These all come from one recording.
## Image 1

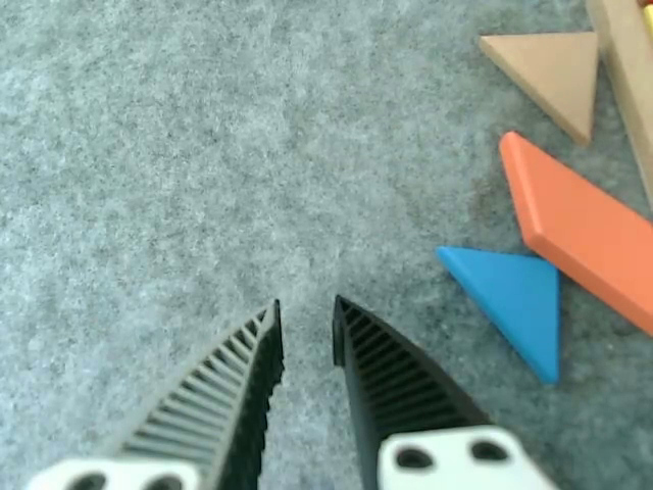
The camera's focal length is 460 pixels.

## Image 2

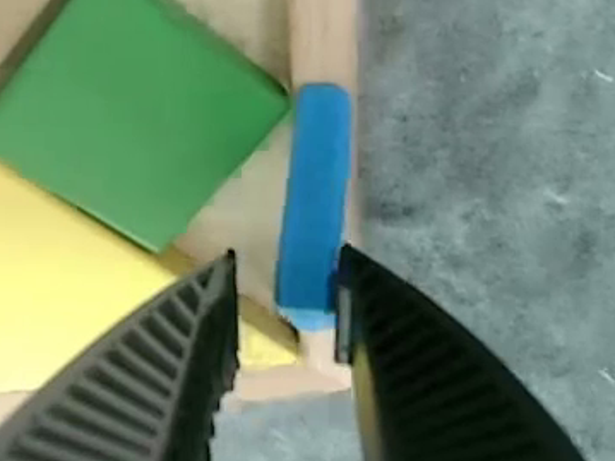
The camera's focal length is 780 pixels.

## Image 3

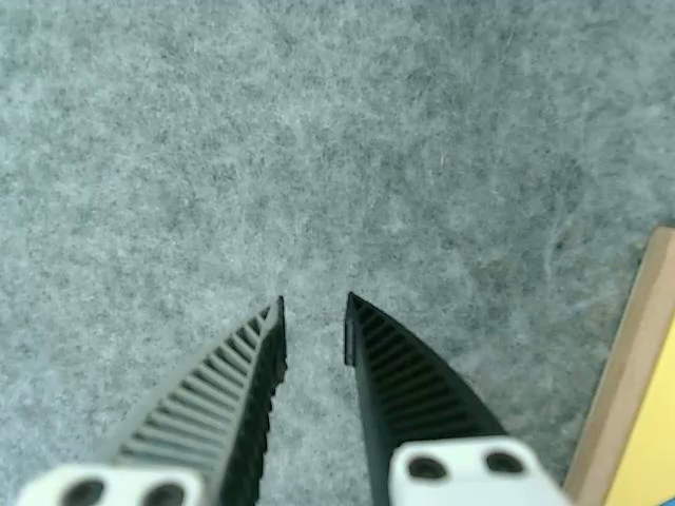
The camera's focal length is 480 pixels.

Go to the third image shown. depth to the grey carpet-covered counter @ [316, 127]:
13.9 cm
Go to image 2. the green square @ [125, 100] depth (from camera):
11.4 cm
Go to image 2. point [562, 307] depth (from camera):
16.7 cm
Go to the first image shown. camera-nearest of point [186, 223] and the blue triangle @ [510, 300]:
the blue triangle @ [510, 300]
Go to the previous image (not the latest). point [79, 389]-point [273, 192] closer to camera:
point [79, 389]
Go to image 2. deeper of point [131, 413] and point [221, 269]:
point [221, 269]
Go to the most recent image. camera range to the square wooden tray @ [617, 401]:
14.7 cm
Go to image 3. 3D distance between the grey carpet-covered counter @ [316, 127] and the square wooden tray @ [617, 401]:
12.3 cm
